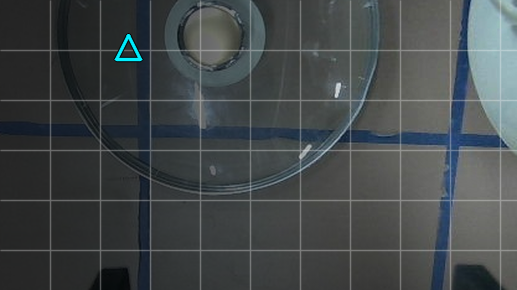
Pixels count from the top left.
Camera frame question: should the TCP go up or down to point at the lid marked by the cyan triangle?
up

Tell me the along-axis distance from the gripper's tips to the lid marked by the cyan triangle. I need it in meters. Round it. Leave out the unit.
0.29

